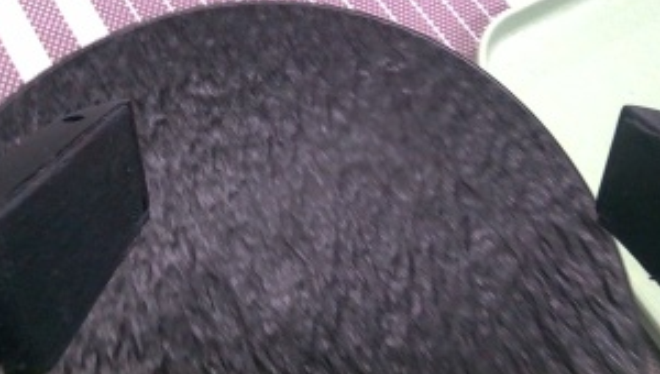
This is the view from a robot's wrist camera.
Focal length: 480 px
The segment joining the plate at <337, 232> and pixel <645, 31> has a length of 173mm.
From the viewpoint of this photo, the plate at <337, 232> is 157mm away.
Going straight from pixel <223, 243> to pixel <355, 372> covers 57mm.
Relative to the camera, pixel <223, 243> sits at a depth of 153mm.
